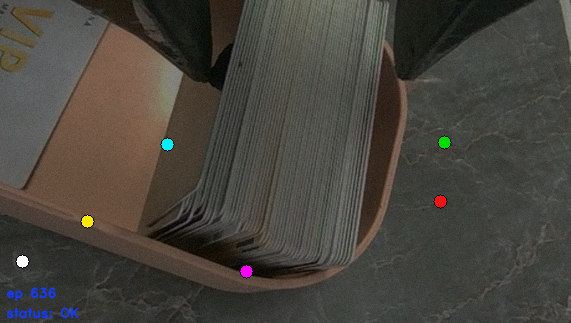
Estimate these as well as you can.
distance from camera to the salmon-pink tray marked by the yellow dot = 14.2 cm
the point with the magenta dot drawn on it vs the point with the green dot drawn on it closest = The point with the magenta dot drawn on it
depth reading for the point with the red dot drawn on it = 22.5 cm
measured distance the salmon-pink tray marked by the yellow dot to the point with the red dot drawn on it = 14.3 cm
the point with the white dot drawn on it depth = 17.0 cm
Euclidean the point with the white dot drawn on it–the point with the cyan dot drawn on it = 5.7 cm
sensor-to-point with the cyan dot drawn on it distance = 18.2 cm
